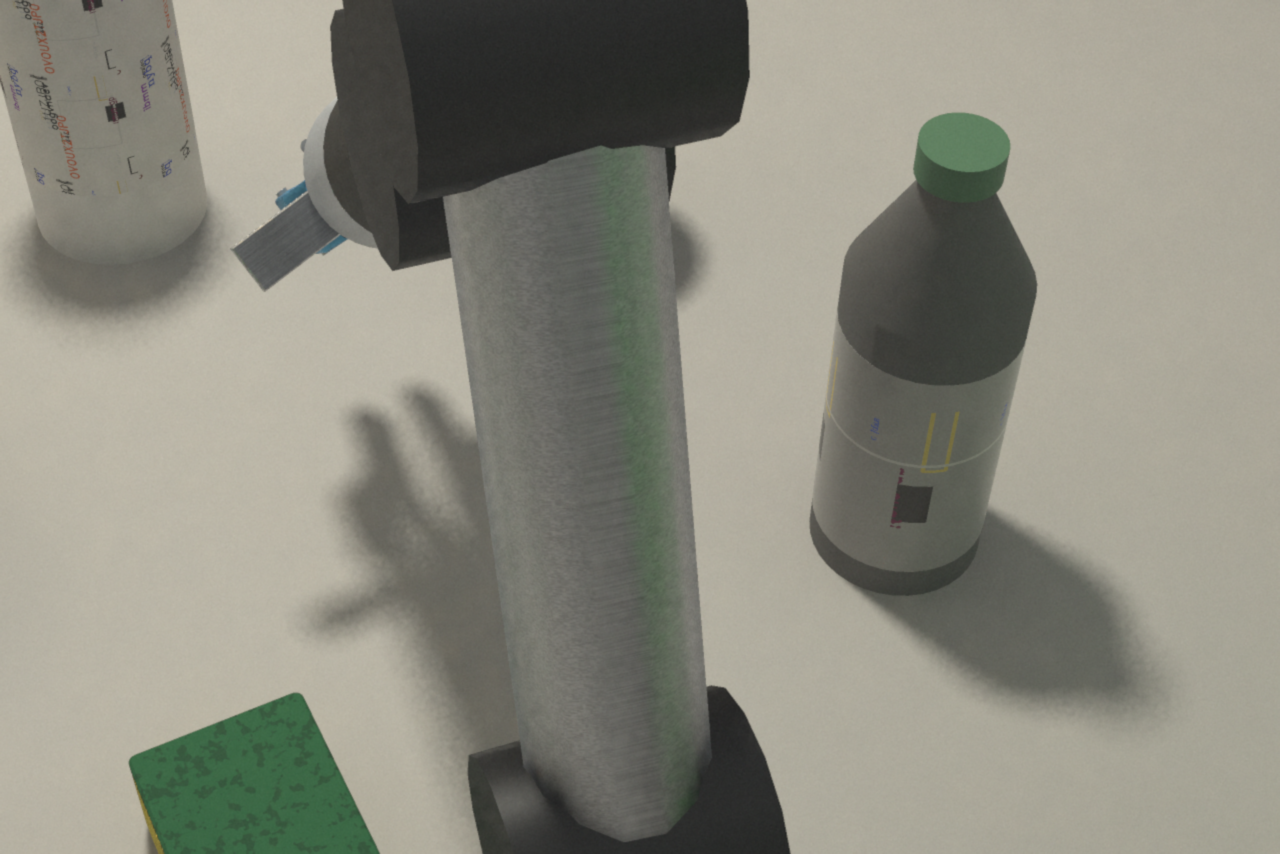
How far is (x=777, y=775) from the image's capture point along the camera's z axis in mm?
725

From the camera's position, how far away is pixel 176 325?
2.855ft

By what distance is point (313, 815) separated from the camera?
664 millimetres

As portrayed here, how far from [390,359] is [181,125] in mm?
137

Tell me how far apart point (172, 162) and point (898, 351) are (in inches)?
14.03

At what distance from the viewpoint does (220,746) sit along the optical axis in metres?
0.681

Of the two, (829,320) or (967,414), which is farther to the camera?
(829,320)

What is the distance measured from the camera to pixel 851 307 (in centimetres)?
69.5

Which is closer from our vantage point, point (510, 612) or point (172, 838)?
point (510, 612)

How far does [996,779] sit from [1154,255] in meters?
0.297

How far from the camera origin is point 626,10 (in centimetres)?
41.2

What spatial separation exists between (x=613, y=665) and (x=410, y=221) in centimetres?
12.0

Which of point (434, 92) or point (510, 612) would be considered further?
point (510, 612)

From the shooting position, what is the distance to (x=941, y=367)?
687 millimetres

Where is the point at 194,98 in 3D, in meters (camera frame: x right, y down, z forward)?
(-0.214, -0.158, 0.974)

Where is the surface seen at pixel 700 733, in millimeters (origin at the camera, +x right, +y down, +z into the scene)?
(16, 81, 533)

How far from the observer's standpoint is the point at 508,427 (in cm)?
47.1
